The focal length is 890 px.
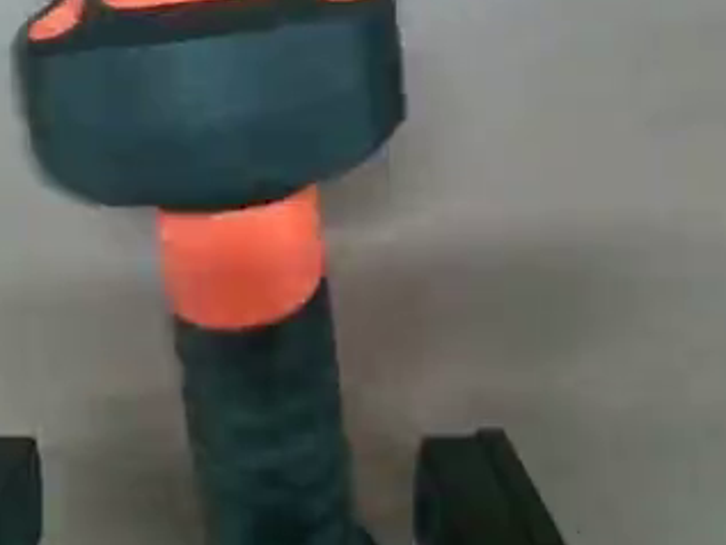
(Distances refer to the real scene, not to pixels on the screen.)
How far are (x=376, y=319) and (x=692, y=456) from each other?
0.09 metres

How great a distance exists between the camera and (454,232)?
0.24m

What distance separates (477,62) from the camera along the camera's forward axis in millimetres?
227

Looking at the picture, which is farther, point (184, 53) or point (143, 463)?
point (143, 463)

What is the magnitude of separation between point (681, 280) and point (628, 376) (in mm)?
29

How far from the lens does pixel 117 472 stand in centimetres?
24.3

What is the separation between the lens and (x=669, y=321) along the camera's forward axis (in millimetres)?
245

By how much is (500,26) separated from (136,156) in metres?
0.12

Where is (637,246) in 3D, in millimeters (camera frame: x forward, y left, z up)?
(240, -72, 7)

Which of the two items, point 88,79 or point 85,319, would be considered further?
point 85,319

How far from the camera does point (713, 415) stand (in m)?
0.25

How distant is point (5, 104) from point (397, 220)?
107 mm

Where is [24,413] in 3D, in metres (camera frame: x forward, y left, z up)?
(0.238, 0.092, -0.038)

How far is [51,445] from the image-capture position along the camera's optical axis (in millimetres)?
240

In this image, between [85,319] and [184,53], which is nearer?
[184,53]

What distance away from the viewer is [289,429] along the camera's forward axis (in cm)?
16.8

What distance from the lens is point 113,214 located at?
0.751 feet

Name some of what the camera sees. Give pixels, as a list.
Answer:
- barcode scanner [214,111]
